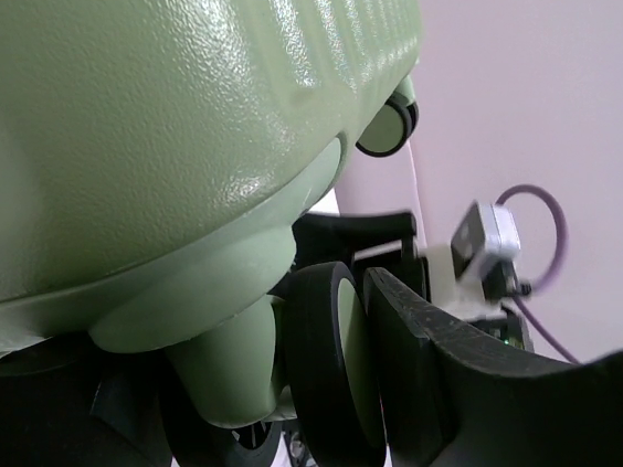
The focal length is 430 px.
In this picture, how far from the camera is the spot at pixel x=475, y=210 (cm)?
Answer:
Close to 27.9 cm.
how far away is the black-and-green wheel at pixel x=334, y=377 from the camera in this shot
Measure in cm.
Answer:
I'd estimate 9.4 cm.
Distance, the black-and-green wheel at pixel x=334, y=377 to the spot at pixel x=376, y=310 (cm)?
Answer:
Approximately 3.0 cm.
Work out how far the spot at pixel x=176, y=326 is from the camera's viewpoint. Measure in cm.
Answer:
7.4 cm.
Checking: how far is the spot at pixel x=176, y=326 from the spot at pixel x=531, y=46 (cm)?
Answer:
About 78.3 cm apart.
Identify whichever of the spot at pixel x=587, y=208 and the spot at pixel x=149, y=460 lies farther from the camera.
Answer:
The spot at pixel x=587, y=208.
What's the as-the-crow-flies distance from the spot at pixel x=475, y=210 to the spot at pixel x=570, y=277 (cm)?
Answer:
I'd say 57.0 cm.
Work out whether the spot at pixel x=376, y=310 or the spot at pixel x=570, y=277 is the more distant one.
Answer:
The more distant is the spot at pixel x=570, y=277.
